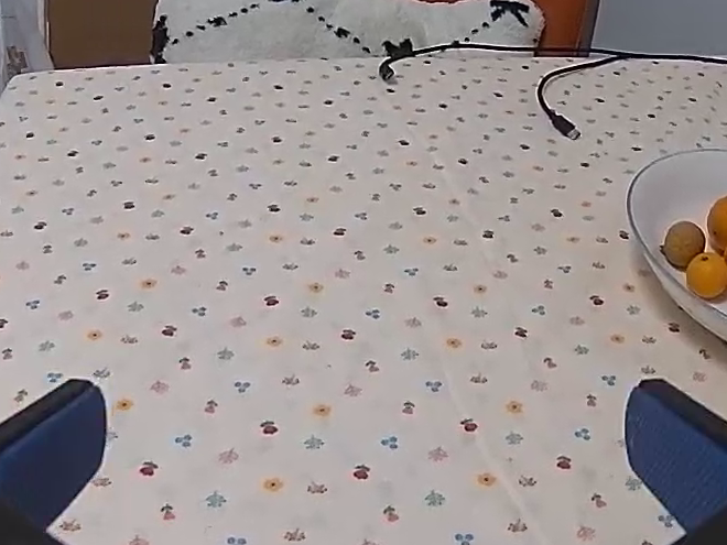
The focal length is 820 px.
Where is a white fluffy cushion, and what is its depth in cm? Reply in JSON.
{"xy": [209, 17], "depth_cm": 94.5}
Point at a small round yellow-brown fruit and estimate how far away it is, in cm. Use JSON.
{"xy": [686, 240], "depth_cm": 44.4}
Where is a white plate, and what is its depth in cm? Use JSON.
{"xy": [674, 186], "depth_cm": 48.9}
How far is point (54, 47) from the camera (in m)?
1.692
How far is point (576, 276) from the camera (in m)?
0.448
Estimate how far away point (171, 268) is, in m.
0.429
